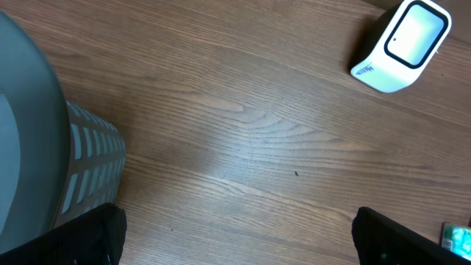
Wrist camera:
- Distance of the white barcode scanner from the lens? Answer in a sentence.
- I'd estimate 14.0 inches.
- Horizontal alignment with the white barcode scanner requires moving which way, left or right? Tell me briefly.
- Right, I think.
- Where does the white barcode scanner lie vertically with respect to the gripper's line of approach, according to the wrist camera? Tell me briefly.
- Target offset 2.2 inches up.
